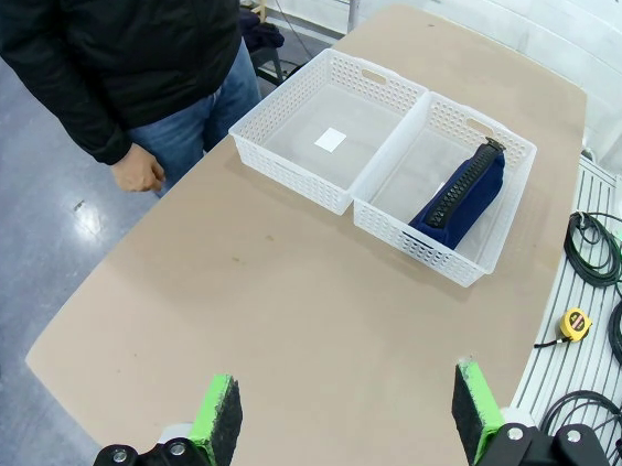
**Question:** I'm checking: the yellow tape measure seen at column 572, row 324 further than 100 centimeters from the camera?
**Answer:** no

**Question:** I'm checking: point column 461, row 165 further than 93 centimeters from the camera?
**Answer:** no

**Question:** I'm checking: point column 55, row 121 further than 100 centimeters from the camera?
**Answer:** yes

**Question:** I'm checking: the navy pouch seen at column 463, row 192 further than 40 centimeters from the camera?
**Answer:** yes

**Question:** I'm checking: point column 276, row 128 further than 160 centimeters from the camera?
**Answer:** no

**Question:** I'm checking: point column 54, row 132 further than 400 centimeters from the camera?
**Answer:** no

